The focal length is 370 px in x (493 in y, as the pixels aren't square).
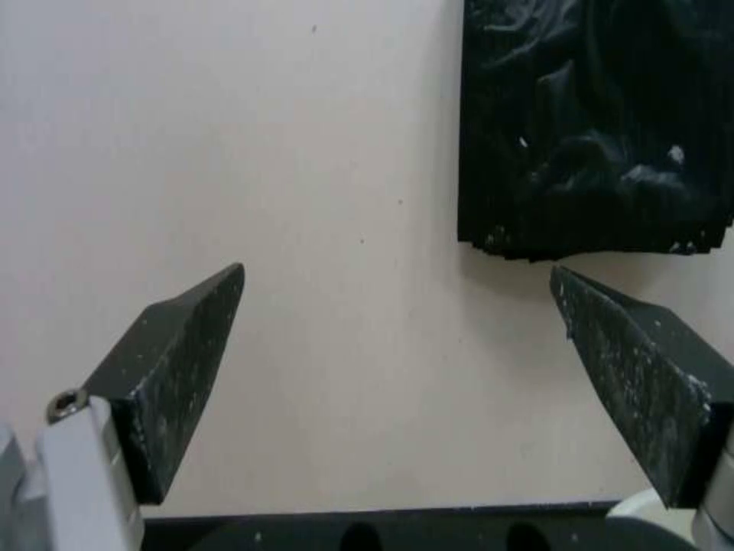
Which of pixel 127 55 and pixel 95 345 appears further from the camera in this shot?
pixel 95 345

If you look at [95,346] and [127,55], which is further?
[95,346]

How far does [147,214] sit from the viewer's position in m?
0.588

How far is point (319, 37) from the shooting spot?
1.688 feet

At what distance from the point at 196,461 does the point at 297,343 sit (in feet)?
0.875

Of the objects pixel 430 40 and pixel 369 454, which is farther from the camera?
pixel 369 454

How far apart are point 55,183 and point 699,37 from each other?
0.887 meters

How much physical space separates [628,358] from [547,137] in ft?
1.416

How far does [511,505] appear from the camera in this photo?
0.650 meters

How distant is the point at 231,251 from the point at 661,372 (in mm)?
584

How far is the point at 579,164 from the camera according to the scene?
0.459 metres

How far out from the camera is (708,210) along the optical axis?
449 mm

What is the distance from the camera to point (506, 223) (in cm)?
49.9

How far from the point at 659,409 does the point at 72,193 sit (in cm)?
74.6

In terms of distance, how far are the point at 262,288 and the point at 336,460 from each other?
0.261 m

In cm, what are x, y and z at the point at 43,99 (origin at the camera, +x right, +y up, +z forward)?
(-48.9, 20.4, 56.2)

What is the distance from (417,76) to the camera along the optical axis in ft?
1.693

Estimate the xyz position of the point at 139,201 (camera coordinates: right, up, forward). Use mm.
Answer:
(-357, 91, 585)

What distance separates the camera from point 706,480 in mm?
75

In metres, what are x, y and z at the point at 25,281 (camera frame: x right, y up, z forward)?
(-0.579, -0.003, 0.629)

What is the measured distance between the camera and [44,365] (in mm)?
661
